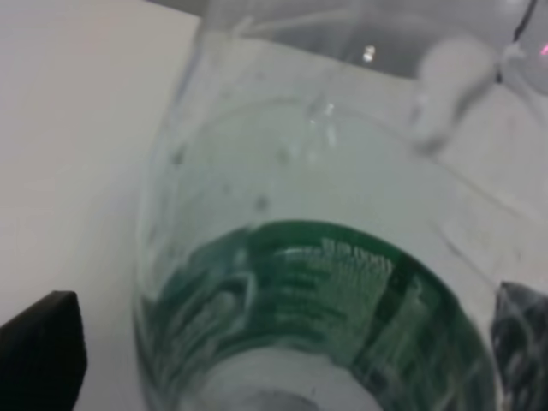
Query: Distance from camera: which is greater, pixel <110, 53> or pixel <72, 308>? Answer in JSON.
Result: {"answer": "pixel <110, 53>"}
Query: Distance from camera: which is greater, pixel <51, 310> or pixel <120, 115>? Answer in JSON.
Result: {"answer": "pixel <120, 115>"}
Query: Distance from camera: which is greater, pixel <54, 66> or pixel <71, 340>? Answer in JSON.
Result: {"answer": "pixel <54, 66>"}
Query: Guess how far pixel <62, 374> is from the lens. I need it in centimeters. Answer in JSON.
Result: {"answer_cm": 11.0}
Query: What is the distance between pixel <71, 340> and pixel <120, 115>, measured point to point (centimeters)? Answer in JSON.
Result: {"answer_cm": 15.8}
Query: Compute the norm of the vector from pixel <72, 308> to pixel <62, 374>. I need it in centimeters. Answer in JSON.
Result: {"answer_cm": 1.4}
